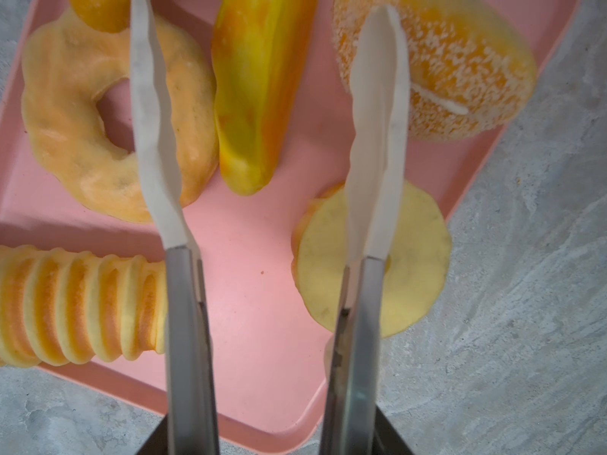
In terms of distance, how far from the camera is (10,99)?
12.8cm

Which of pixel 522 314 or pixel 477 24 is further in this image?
pixel 522 314

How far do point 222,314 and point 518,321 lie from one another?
0.820ft

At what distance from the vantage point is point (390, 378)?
223mm

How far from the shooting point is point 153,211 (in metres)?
0.068

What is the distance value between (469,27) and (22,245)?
0.876 feet

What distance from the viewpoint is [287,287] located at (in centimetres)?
18.6

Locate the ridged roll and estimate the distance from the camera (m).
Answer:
(39, 307), 0.117 m

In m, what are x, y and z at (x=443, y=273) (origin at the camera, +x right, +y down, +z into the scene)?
(0.079, 0.025, 0.157)

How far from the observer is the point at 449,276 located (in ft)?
0.715

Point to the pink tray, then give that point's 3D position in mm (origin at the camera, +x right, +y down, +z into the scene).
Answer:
(260, 315), at (-33, 62, 185)

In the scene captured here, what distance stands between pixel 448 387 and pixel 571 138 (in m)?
0.205

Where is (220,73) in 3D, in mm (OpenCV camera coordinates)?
(-38, -65, 117)

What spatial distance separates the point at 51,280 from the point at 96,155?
6.8 cm

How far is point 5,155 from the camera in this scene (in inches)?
5.27

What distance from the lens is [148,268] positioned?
14.4 centimetres

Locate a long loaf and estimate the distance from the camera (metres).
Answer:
[256, 99], 0.116 metres

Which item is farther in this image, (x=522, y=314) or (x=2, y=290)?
(x=522, y=314)

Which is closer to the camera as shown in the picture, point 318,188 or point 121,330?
point 121,330

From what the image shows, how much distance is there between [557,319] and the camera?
24.7 centimetres
